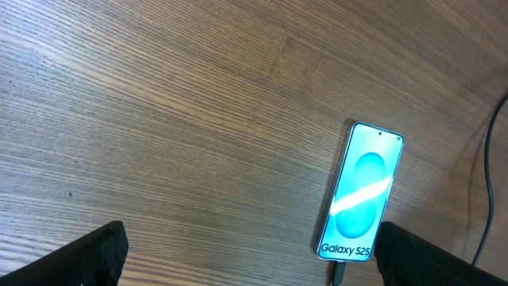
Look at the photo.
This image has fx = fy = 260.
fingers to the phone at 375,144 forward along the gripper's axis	0.168 m
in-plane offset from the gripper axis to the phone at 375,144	0.125 m to the right, 0.045 m down
